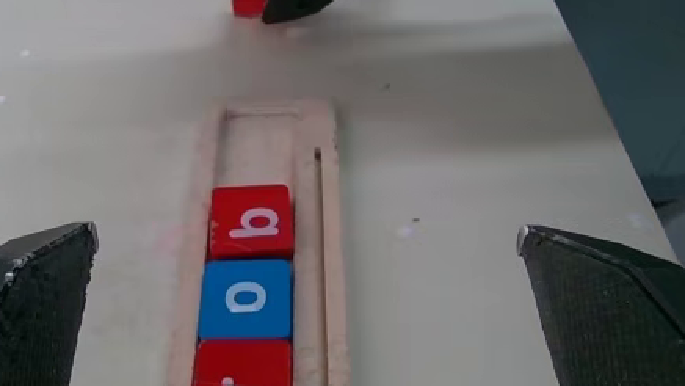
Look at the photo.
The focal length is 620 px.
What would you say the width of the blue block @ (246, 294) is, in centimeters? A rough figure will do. 3 centimeters or so.
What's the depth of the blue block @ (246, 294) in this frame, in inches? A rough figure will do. I'd say 8 inches.
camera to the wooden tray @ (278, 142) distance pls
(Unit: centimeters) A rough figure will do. It's 26 centimeters away.
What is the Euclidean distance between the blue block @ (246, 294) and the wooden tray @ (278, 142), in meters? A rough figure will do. It comes to 0.08 meters.
